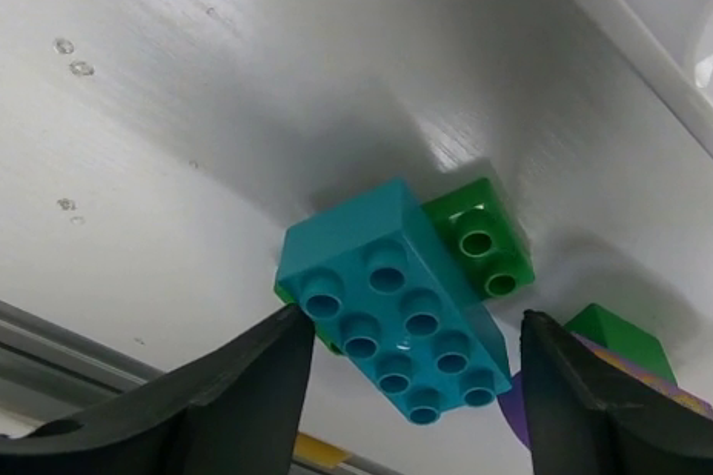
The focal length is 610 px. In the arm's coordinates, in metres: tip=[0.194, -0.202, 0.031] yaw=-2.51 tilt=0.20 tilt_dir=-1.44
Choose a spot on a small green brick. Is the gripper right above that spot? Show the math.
Small green brick: pixel (475, 242)
Where the gripper would land: (410, 320)
Error right in the image ≈ 0.017 m
Error up in the image ≈ 0.013 m
Image right, in the arm's axes = (cos(yaw), sin(yaw)) = (cos(-2.51), sin(-2.51)) = (-0.807, -0.590)
Image up, in the arm's axes = (-sin(yaw), cos(yaw)) = (0.590, -0.807)
Move = error right × image right + error up × image up = 0.017 × (-0.807, -0.590) + 0.013 × (0.590, -0.807) = (-0.006, -0.021) m
Goal = tip + move = (0.194, -0.202) + (-0.006, -0.021) = (0.188, -0.223) m
Distance to move = √((-0.006)² + (-0.021)²) = 0.022 m
Lined up (within 0.02 m)? 0.022 ≥ 0.02, so no
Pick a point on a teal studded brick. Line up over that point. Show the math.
Teal studded brick: pixel (389, 303)
Where the gripper would land: (410, 320)
Error right in the image ≈ -0.005 m
Error up in the image ≈ 0.014 m
Image right, in the arm's axes = (cos(yaw), sin(yaw)) = (cos(-2.51), sin(-2.51)) = (-0.807, -0.590)
Image up, in the arm's axes = (-sin(yaw), cos(yaw)) = (0.590, -0.807)
Move = error right × image right + error up × image up = -0.005 × (-0.807, -0.590) + 0.014 × (0.590, -0.807) = (0.012, -0.008) m
Goal = tip + move = (0.194, -0.202) + (0.012, -0.008) = (0.206, -0.210) m
Distance to move = √(0.012² + (-0.008)²) = 0.014 m
Lined up already (within 0.02 m)? 0.014 < 0.02, so yes
